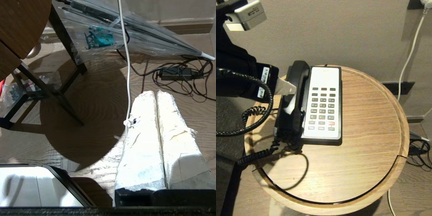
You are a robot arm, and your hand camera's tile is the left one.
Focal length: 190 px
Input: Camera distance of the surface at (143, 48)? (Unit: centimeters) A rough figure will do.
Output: 73 centimeters
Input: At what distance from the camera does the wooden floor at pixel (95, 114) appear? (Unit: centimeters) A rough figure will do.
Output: 80 centimeters
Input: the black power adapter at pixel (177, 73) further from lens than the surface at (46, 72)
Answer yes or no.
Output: No
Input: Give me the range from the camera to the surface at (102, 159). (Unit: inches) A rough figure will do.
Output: 29 inches
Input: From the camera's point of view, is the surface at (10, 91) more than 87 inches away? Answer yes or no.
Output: No
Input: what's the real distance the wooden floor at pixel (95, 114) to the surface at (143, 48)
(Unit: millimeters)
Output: 321 millimeters
